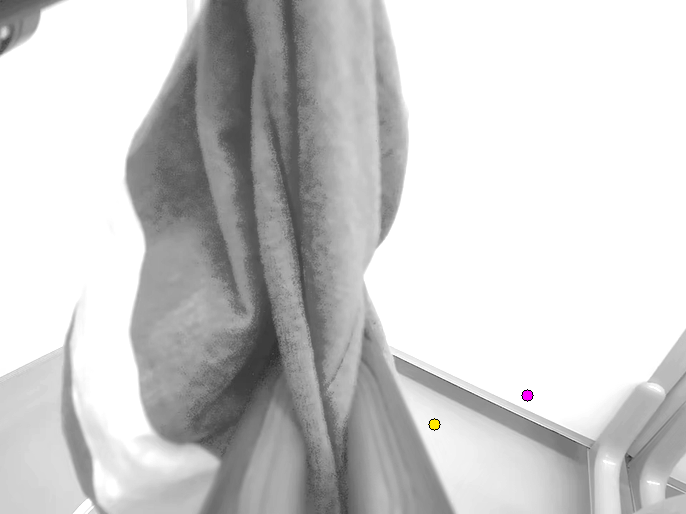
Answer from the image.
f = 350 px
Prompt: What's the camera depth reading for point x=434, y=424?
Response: about 72 cm

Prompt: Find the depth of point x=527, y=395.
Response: about 68 cm

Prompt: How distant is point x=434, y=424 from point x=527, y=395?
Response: about 18 cm

